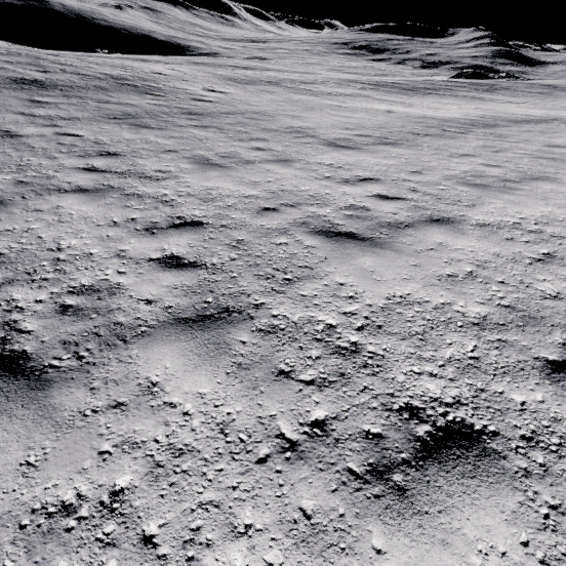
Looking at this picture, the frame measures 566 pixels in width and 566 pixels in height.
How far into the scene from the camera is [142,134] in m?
9.00

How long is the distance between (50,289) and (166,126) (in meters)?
8.30

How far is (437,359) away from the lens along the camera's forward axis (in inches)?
112

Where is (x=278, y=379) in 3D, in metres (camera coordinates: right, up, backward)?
(-0.04, -0.78, -2.64)

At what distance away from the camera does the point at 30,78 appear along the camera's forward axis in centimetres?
1431

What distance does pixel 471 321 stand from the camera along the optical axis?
327cm

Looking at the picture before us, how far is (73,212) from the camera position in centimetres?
498

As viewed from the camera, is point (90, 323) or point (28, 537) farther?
point (90, 323)

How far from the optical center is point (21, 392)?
2.47 m

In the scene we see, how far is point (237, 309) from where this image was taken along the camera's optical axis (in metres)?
3.39

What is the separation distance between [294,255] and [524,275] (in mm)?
2766

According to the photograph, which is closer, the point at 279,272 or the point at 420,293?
the point at 420,293

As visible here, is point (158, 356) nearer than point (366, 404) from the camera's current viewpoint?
No

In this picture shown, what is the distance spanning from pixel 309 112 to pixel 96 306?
45.6 feet

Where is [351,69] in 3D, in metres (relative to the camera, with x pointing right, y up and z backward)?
(16.30, 51.51, -79.31)

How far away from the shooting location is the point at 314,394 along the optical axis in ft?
8.30

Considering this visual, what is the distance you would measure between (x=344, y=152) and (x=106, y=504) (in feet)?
29.6

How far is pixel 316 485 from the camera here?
78.5 inches

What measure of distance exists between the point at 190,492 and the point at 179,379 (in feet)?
2.86

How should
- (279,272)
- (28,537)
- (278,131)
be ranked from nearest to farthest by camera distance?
(28,537)
(279,272)
(278,131)

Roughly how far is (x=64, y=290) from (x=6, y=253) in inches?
49.0

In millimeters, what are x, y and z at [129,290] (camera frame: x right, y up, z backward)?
(-1673, -84, -3532)

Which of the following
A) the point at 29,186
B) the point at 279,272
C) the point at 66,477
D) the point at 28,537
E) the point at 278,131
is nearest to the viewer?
the point at 28,537
